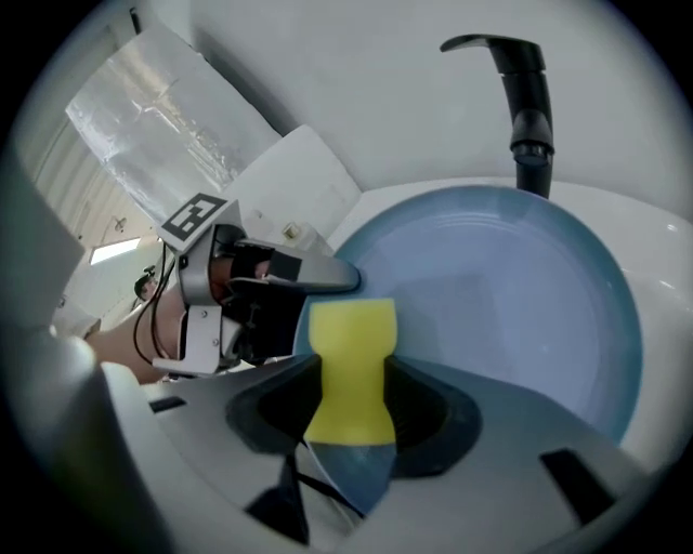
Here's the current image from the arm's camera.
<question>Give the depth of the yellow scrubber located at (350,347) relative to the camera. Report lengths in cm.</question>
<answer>In camera coordinates, the yellow scrubber located at (350,347) has a depth of 9.7 centimeters.</answer>
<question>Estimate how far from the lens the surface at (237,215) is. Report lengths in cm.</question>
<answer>Relative to the camera, the surface at (237,215) sits at a depth of 12.3 centimeters.</answer>
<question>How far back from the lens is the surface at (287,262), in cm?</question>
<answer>The distance between the lens and the surface at (287,262) is 11.8 centimeters.</answer>
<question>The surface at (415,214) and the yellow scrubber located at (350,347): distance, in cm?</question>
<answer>The segment joining the surface at (415,214) and the yellow scrubber located at (350,347) has a length of 13.0 centimeters.</answer>
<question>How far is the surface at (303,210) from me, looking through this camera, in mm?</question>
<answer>Along the camera's viewing axis, the surface at (303,210) is 351 millimeters out.</answer>
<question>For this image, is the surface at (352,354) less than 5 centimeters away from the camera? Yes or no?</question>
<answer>no</answer>
